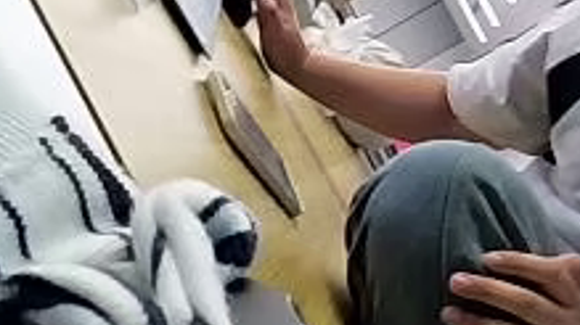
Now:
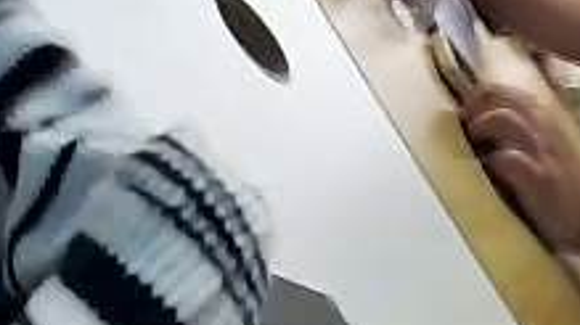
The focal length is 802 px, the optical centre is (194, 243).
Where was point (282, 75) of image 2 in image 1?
out of view
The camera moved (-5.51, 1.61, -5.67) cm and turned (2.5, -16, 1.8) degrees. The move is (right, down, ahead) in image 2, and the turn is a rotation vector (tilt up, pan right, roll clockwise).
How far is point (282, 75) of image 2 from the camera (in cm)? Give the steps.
Same point in image 1: out of view, so can't triangulate
Depth ≈ 35.1 cm
